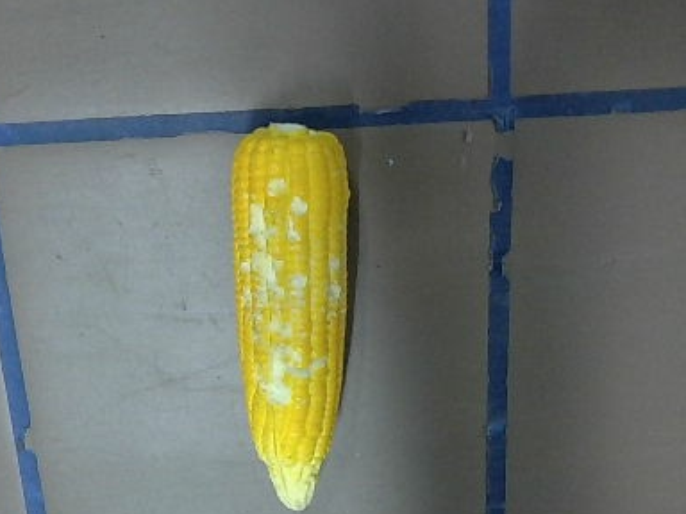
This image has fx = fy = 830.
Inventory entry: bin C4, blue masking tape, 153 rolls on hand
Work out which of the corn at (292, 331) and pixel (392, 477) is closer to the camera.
The corn at (292, 331)
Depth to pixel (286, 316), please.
35 cm
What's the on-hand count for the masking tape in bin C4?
The entry lists 153 rolls on hand.
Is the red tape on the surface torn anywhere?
The tape is blue, and yes, it's torn in places.
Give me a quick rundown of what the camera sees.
A yellow ear of corn with pale, worn-looking patches lies on a grayish-brown surface, narrow end toward the bottom of the frame. Strips of blue tape cross the surface around it, and some of them have ragged or torn edges.
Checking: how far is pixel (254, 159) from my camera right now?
34 cm
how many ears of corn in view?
There is one ear of corn.
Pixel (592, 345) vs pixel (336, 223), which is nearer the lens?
Pixel (336, 223)
